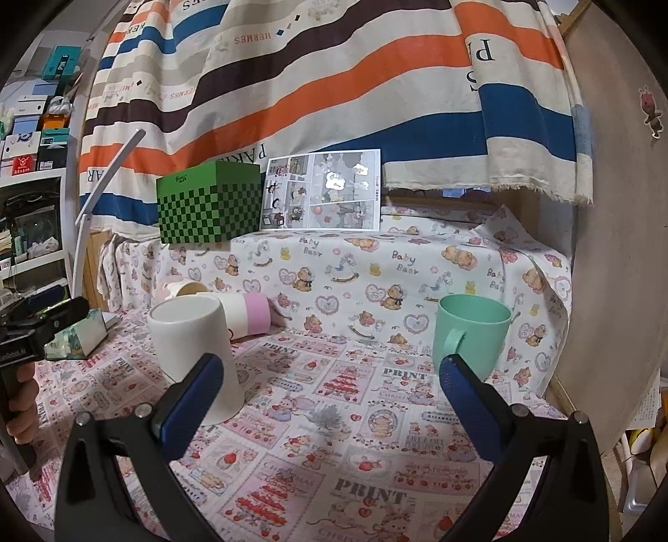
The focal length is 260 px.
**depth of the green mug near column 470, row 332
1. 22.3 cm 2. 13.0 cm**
1

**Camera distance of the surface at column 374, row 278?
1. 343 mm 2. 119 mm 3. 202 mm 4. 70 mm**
1

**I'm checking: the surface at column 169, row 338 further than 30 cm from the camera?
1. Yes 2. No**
2

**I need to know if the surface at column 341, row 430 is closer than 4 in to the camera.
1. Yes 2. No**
2

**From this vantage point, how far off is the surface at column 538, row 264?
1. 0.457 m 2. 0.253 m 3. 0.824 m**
2

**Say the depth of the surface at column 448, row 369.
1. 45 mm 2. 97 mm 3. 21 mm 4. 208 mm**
2

